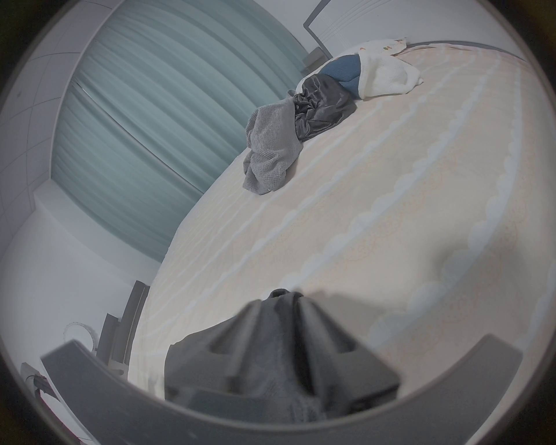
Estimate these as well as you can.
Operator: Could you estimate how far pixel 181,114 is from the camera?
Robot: 101.0cm.
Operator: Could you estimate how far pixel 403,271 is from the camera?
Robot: 7.9cm.
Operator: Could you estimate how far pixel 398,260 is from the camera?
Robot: 8.5cm.
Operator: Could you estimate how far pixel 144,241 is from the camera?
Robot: 175.0cm.
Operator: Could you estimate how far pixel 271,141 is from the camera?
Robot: 25.7cm.
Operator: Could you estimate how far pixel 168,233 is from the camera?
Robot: 173.2cm.
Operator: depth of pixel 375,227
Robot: 11.0cm.
